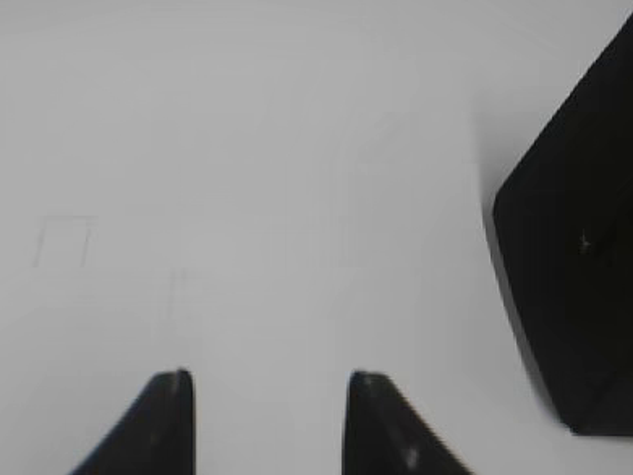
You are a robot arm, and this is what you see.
If you measured straight from the spot at x=322, y=433 to the spot at x=491, y=124 with a ruler, what would you get? Measure in cm.
Answer: 25.4
Distance of the spot at x=227, y=64 from the lens? Measure in cm.
Answer: 54.3
What distance separates the spot at x=444, y=276 from the camera? Measure in cm.
Answer: 43.9
From this vantage point, how far off is the spot at x=491, y=124? Measure in cm.
Answer: 53.0
Does the spot at x=314, y=422 sit beyond the 80 cm mark from the camera? True or false?
Answer: false
Tell me which of the spot at x=322, y=433 and the spot at x=340, y=172 sits nearer to the lens.
Answer: spot at x=322, y=433
Camera distance of the spot at x=342, y=122? Measure in cm.
Answer: 51.9
